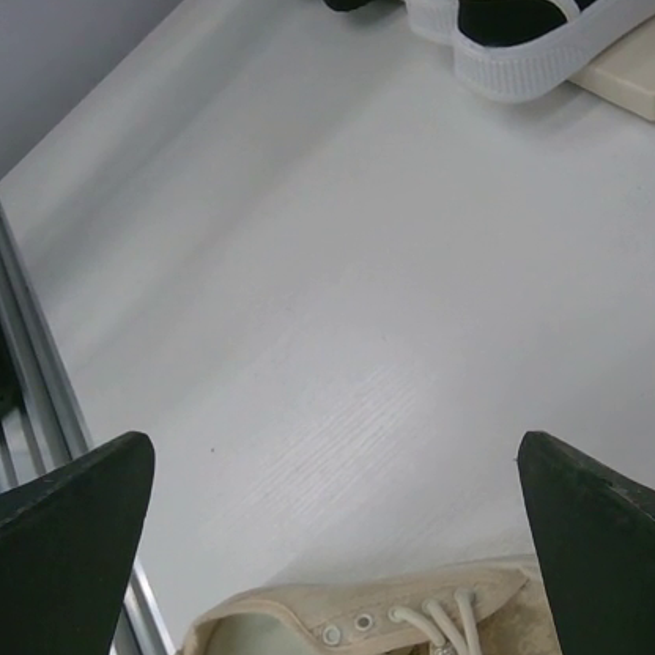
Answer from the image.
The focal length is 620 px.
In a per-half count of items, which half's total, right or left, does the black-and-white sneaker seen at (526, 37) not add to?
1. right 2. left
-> 2.
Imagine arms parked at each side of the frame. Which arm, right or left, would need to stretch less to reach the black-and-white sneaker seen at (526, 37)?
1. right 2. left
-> 1.
